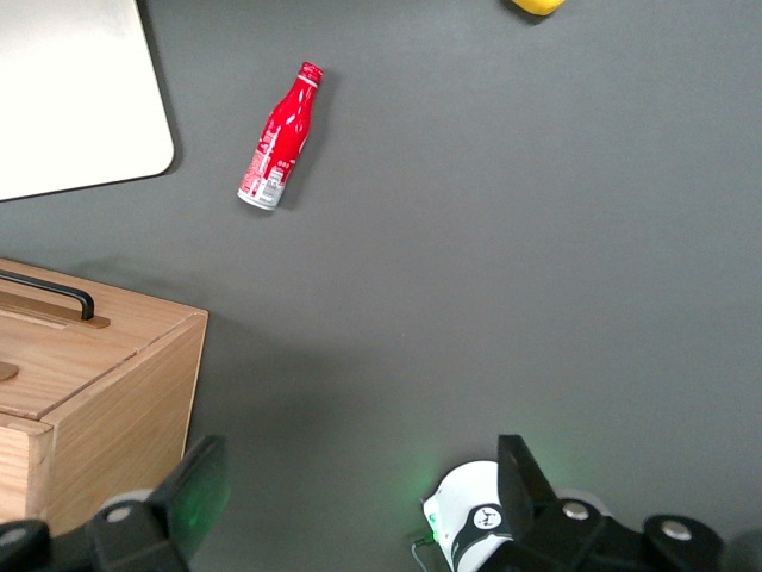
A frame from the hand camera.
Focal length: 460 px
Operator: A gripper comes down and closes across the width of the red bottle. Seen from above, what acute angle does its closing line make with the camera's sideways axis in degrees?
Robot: approx. 24 degrees
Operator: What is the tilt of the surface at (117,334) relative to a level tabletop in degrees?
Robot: approx. 88 degrees
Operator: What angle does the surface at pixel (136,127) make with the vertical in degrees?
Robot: approx. 89 degrees
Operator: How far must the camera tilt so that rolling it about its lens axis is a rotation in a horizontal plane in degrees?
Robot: approx. 14 degrees
